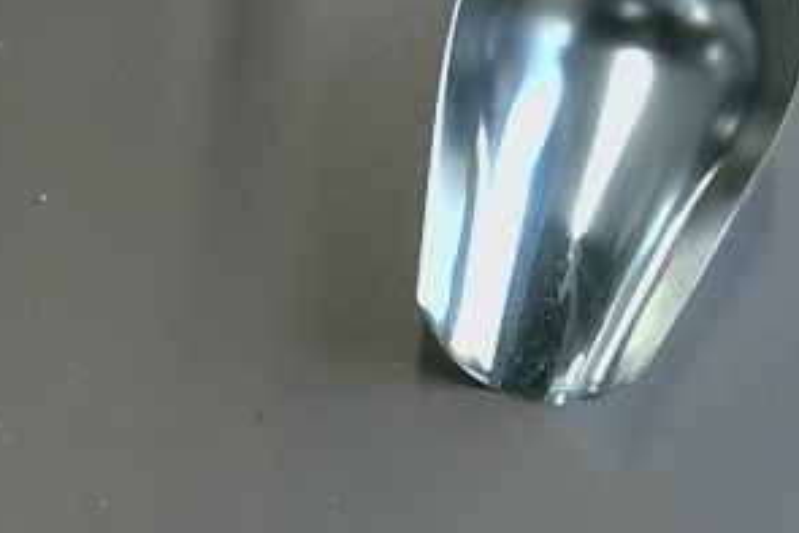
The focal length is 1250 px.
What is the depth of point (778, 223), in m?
0.372
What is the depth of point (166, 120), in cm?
38.7
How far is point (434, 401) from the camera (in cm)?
36.7
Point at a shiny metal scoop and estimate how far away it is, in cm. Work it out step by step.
Pixel: (627, 22)
Edges: (456, 3), (762, 156)
Span in pixels = √((762 - 456)² + (156 - 3)²) = 342 px
Real span ≈ 9.4 cm
Depth = focal length · real span / span in pixels = 1250 · 9.4 / 342 = 34.4 cm
